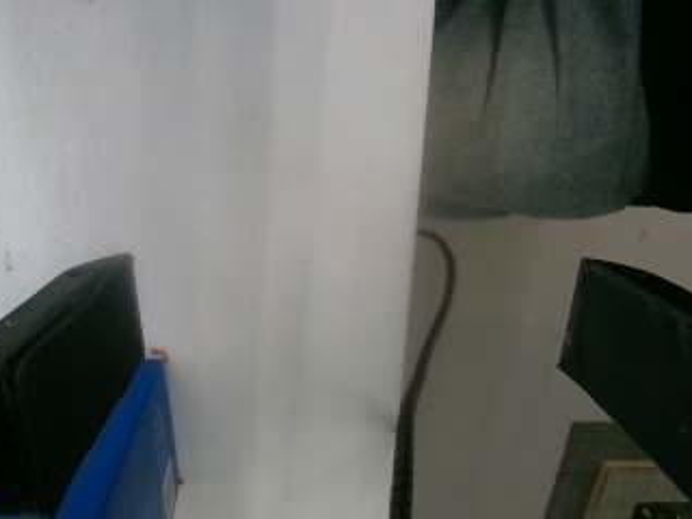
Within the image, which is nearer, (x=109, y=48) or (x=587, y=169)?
(x=109, y=48)

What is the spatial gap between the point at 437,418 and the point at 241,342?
95.4 cm

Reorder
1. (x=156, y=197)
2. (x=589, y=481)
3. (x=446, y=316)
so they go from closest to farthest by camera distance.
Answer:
(x=156, y=197), (x=446, y=316), (x=589, y=481)

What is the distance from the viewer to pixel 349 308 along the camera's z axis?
27.6 centimetres

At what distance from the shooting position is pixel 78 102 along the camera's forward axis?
0.217 meters

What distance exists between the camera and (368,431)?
1.009 ft

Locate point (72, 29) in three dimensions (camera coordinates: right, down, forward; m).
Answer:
(-0.127, -0.107, 0.207)

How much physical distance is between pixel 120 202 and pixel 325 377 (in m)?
0.156

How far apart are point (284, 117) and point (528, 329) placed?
984 mm

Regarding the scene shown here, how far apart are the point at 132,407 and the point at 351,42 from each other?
8.28 inches

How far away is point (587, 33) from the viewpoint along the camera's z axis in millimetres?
344

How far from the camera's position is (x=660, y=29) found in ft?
1.092

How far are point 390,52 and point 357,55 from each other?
1.6cm

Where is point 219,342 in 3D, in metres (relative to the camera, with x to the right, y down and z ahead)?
(-0.075, 0.049, 0.271)

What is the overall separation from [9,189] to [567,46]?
37.0 centimetres

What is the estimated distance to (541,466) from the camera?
1.236 metres

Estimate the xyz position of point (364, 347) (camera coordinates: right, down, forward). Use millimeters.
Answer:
(10, 53, 286)

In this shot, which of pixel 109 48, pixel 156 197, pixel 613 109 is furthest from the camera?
pixel 613 109

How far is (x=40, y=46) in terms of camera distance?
0.207 meters

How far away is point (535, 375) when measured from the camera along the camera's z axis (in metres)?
1.135

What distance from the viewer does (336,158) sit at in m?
0.246

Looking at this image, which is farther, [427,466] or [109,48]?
[427,466]
